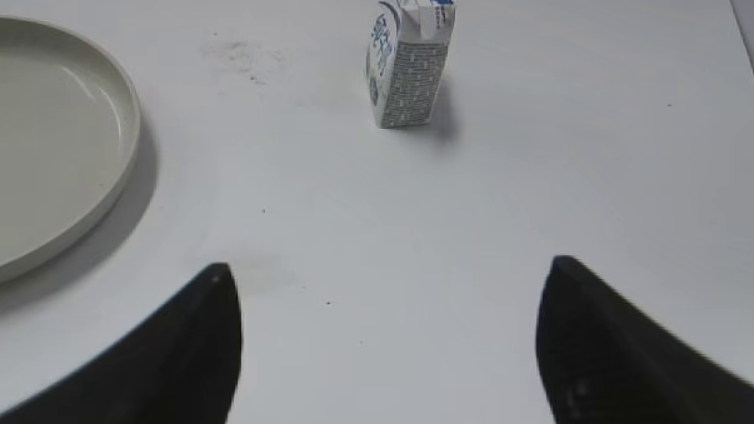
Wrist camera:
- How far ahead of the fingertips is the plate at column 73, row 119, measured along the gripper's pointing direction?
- Around 11.6 in.
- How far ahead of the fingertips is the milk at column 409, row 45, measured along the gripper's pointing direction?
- Around 11.3 in.
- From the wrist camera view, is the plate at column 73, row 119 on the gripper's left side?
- Yes.
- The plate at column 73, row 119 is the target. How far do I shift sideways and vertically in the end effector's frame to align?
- 8.1 in left, 2.2 in down.
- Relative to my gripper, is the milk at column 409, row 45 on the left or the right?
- Right.
